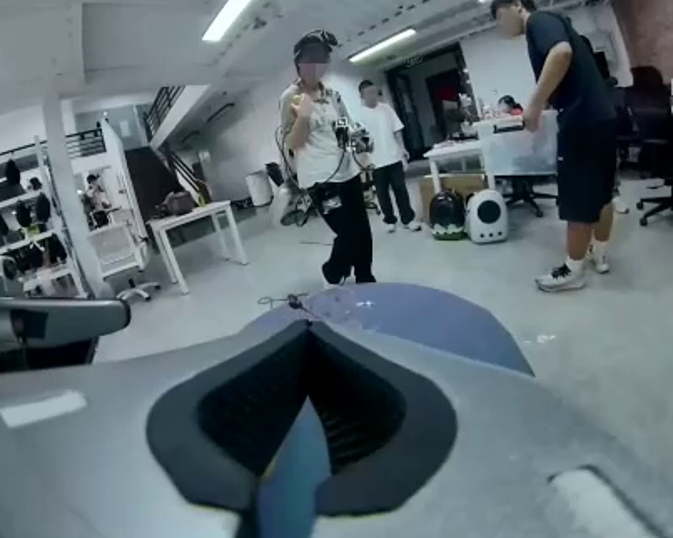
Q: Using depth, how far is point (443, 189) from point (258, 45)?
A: around 3.18 m
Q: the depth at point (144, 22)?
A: around 1.30 m
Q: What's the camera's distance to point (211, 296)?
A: around 2.17 m
